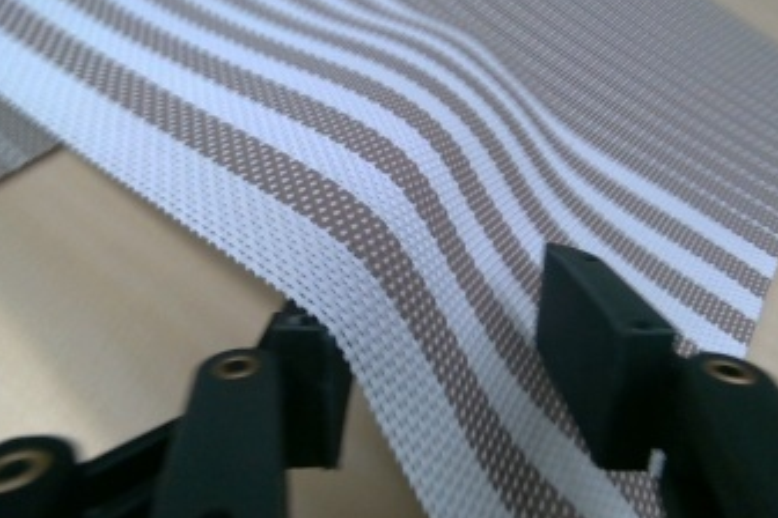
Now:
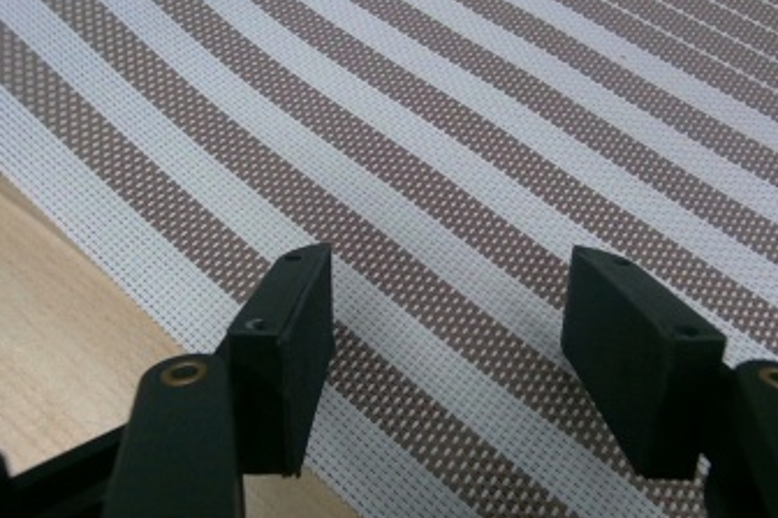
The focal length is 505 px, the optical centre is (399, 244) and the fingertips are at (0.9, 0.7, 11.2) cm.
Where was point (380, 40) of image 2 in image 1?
[366, 68]
